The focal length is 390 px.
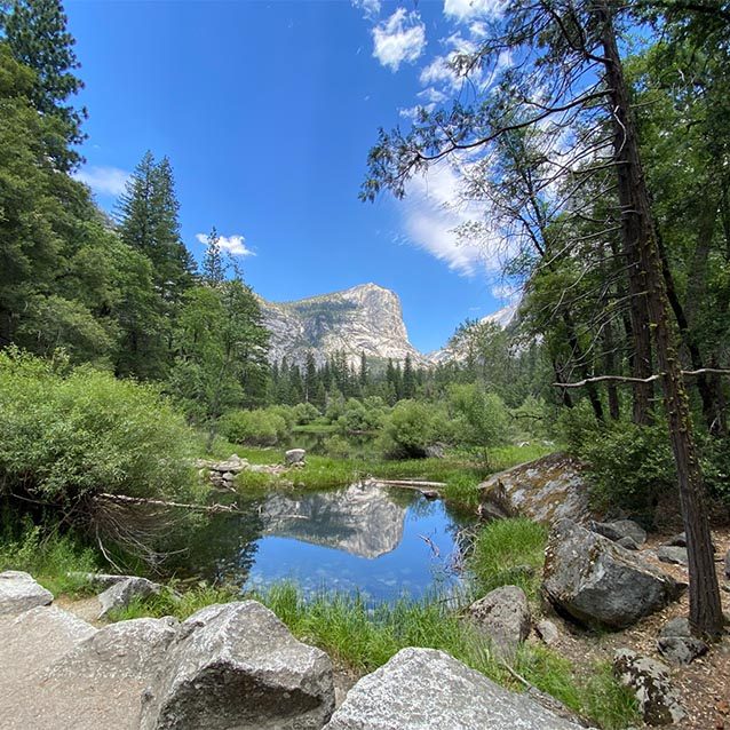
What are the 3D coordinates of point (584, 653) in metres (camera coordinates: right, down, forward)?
(2.13, 2.81, 3.76)

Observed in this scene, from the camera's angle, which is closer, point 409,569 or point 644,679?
point 644,679

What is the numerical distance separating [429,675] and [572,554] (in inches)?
136

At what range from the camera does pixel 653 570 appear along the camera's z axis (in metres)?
4.02

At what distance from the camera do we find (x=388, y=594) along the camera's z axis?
7.18m

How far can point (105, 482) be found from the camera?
6219 mm

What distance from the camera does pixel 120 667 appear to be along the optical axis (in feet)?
9.47

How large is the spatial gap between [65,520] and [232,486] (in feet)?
31.9

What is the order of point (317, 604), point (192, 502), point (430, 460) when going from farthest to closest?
point (430, 460) > point (192, 502) > point (317, 604)

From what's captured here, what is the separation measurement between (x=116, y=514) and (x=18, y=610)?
9.79ft

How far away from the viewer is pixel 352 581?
7.89 meters

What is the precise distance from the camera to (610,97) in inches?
146

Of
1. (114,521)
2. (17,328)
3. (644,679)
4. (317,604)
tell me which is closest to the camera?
(644,679)

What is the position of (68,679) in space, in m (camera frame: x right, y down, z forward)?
(-2.15, 2.28, 2.80)

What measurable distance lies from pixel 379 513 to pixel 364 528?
1878 millimetres

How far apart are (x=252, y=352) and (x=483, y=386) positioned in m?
13.5

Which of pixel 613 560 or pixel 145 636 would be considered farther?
pixel 613 560

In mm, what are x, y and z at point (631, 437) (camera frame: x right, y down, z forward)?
(4485, 1225, 6508)

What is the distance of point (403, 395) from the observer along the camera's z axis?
76375 millimetres

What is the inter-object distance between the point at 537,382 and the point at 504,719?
7.65 metres

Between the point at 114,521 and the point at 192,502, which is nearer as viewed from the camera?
the point at 114,521

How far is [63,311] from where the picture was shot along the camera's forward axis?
535 inches

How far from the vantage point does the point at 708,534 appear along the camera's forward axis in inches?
125
